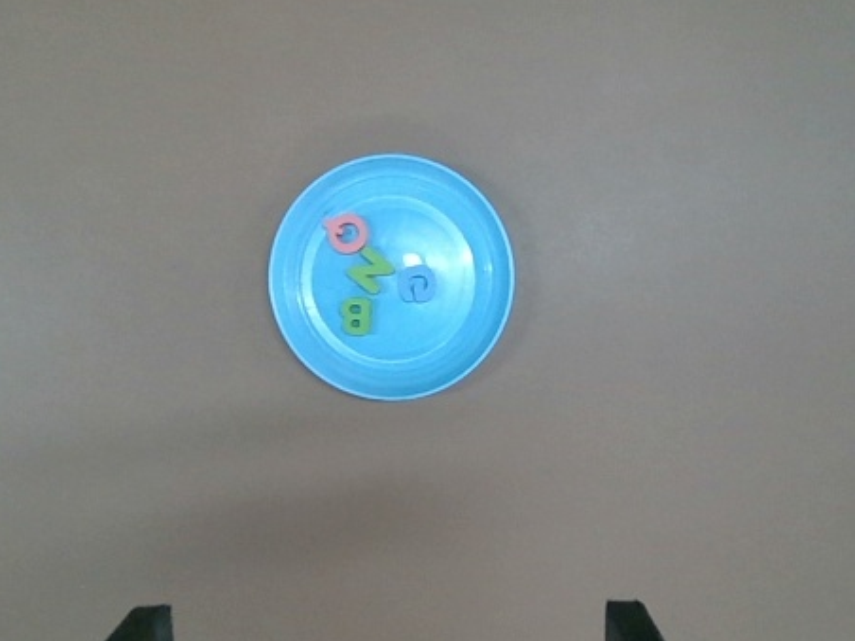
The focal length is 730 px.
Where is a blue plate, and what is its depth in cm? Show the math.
Position in the image: (443, 346)
Edges: (269, 277), (515, 277)
Size in the image = 515 - 269 = 246 px
Real size ≈ 20.0 cm
Distance from the camera = focal length * real size / size in the image = 730 * 20.0 / 246 = 59.3 cm
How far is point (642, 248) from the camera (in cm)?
60.6
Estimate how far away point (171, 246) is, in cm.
62.0
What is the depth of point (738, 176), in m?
0.600
